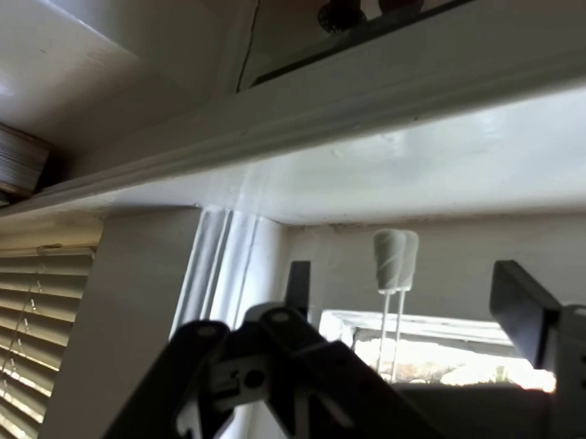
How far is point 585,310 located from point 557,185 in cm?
5.4

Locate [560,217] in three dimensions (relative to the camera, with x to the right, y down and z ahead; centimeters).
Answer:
(10.9, -0.1, 17.6)

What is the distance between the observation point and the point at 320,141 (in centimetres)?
16.5

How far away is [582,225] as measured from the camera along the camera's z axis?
0.170m

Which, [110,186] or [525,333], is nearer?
[525,333]

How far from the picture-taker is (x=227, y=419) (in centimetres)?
11.7

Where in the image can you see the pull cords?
(384, 329)

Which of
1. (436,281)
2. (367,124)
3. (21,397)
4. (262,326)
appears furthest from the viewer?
(21,397)

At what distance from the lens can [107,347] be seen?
0.293 metres

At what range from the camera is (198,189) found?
0.245m

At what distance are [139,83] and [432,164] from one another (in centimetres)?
21.6

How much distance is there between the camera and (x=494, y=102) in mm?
120

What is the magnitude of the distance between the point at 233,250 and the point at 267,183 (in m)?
0.063

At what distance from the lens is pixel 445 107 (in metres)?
0.130

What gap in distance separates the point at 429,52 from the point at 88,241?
0.346 meters

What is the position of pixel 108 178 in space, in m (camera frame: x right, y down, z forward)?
(-0.118, -0.026, 0.296)

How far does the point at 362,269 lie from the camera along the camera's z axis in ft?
0.777

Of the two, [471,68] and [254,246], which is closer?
[471,68]
